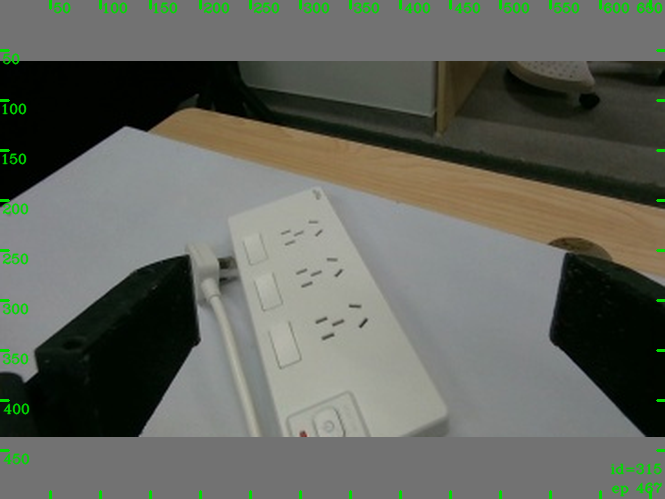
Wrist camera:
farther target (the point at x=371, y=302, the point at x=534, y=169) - The point at x=534, y=169
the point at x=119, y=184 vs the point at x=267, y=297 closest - The point at x=267, y=297
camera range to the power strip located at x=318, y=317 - 254 mm
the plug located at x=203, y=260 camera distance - 290 mm
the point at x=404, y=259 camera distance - 307 mm
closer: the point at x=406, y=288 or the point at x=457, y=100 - The point at x=406, y=288
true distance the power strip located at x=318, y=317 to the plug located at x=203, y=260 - 99 mm
